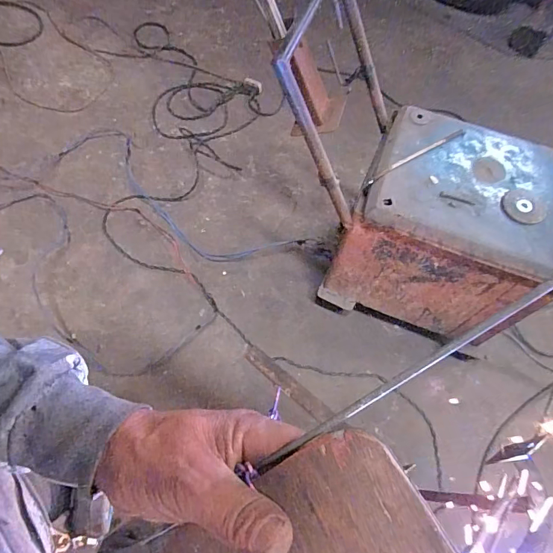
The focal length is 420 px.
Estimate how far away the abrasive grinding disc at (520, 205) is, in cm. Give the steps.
Edges: (500, 207), (545, 207)
Physical span ≈ 10.1 cm
Apparent span = 545 - 500 = 45 px
Depth = focal length * physical span / apparent span = 420 * 10.1 / 45 = 94.3 cm
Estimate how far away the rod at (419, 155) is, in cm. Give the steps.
Edges: (364, 184), (463, 129)
Physical span ≈ 26.2 cm
Apparent span = sqrt((463 - 364)^2 + (184 - 129)^2) = 113 px
Depth = focal length * physical span / apparent span = 420 * 26.2 / 113 = 97.4 cm
